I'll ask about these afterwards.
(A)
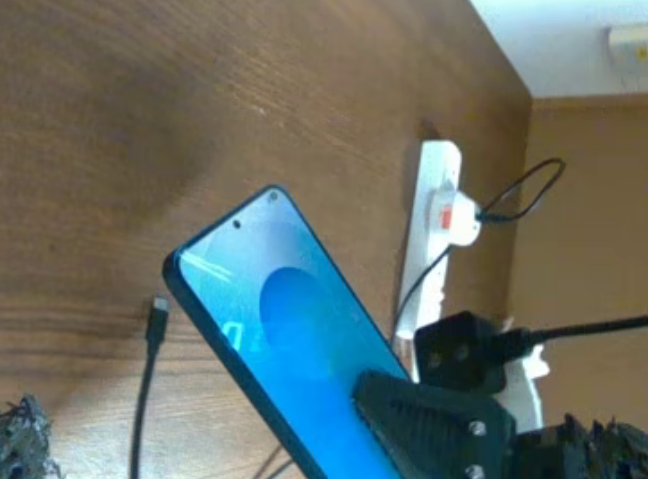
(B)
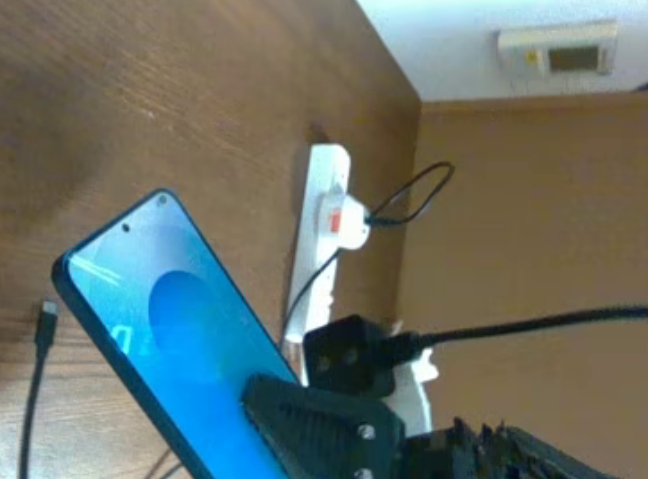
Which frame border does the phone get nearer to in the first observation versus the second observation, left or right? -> right
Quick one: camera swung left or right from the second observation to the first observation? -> left
